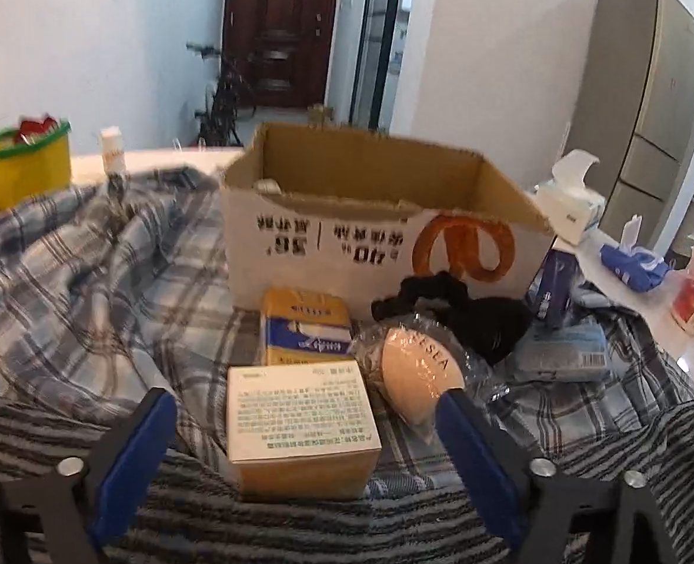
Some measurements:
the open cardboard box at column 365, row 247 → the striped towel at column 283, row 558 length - 0.17 m
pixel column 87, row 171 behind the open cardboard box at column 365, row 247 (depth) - 0.19 m
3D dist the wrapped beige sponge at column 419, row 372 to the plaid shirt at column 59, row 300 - 0.23 m
